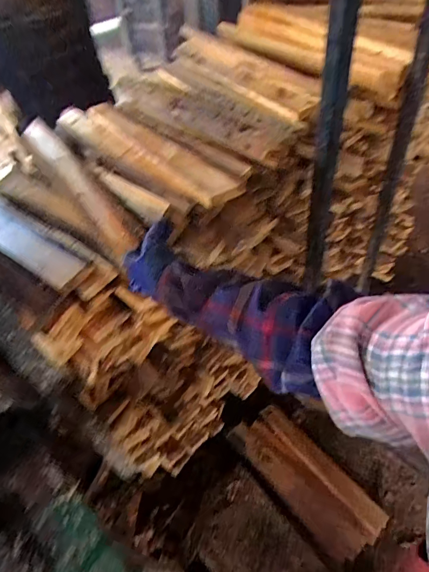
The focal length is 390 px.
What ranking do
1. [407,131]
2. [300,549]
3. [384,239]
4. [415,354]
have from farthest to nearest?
[384,239] > [300,549] > [407,131] > [415,354]

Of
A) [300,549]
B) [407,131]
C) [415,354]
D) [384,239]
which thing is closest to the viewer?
[415,354]

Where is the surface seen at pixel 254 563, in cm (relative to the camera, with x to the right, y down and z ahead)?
(12.3, 84.6, 118.7)

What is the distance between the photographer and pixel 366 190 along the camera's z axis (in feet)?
3.930

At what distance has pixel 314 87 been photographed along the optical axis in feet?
2.957

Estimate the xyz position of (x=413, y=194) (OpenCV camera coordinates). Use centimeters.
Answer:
(79.1, -36.2, 154.7)

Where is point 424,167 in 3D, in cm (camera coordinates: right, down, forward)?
(76.6, -43.3, 142.2)

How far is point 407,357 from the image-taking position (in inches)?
10.60

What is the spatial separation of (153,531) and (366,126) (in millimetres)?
1322

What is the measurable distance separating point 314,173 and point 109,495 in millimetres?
1138

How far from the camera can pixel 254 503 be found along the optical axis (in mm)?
1315

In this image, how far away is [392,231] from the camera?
4.908ft

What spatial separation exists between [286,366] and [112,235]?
1.349 ft

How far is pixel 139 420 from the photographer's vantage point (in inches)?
39.09

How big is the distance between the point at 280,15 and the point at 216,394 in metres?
1.114

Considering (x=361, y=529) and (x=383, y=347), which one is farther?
(x=361, y=529)

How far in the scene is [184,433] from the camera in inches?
48.83

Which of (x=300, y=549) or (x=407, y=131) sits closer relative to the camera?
(x=407, y=131)

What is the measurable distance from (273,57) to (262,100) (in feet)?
0.736

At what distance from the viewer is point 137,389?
0.896 meters

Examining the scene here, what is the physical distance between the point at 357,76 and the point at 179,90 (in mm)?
454

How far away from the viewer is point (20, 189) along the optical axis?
34.48 inches

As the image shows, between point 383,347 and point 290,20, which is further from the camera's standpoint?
point 290,20
